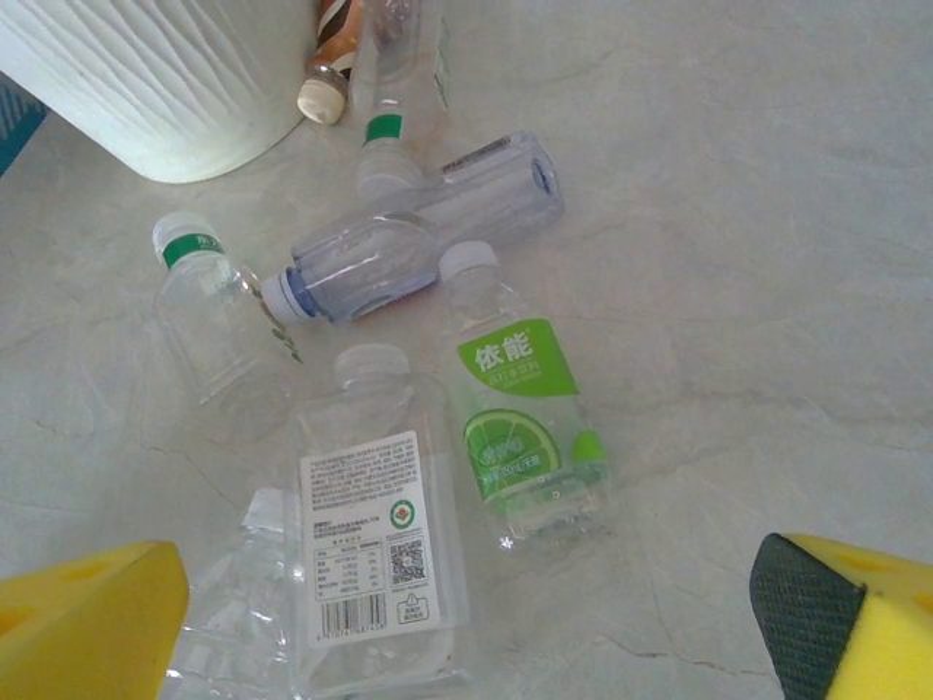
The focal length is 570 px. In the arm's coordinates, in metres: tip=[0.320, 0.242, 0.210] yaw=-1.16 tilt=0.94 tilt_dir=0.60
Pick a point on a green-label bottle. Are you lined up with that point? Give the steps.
Green-label bottle: at (518, 416)
Spot straight below the gripper: (576, 607)
Gap right in the image ≈ -0.013 m
Gap up in the image ≈ 0.075 m
Image right, in the arm's axes = (cos(yaw), sin(yaw)) = (cos(-1.16), sin(-1.16)) = (0.399, -0.917)
Image up, in the arm's axes = (-sin(yaw), cos(yaw)) = (0.917, 0.399)
Move = gap right × image right + gap up × image up = -0.013 × (0.399, -0.917) + 0.075 × (0.917, 0.399) = (0.064, 0.042) m
Goal = tip + move = (0.320, 0.242) + (0.064, 0.042) = (0.384, 0.284) m
Distance to move = √(0.064² + 0.042²) = 0.077 m
Lined up (within 0.02 m)? 0.077 ≥ 0.02, so no
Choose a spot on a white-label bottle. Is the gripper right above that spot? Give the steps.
White-label bottle: at (372, 541)
Spot straight below the gripper: (576, 607)
Gap right in the image ≈ -0.082 m
Gap up in the image ≈ 0.026 m
Image right, in the arm's axes = (cos(yaw), sin(yaw)) = (cos(-1.16), sin(-1.16)) = (0.399, -0.917)
Image up, in the arm's axes = (-sin(yaw), cos(yaw)) = (0.917, 0.399)
Move = gap right × image right + gap up × image up = -0.082 × (0.399, -0.917) + 0.026 × (0.917, 0.399) = (-0.009, 0.086) m
Goal = tip + move = (0.320, 0.242) + (-0.009, 0.086) = (0.311, 0.328) m
Distance to move = √((-0.009)² + 0.086²) = 0.086 m
Lined up (within 0.02 m)? 0.086 ≥ 0.02, so no
